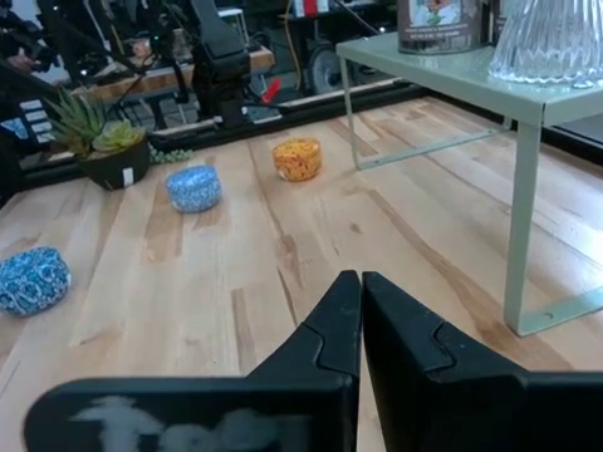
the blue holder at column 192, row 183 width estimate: 57 mm
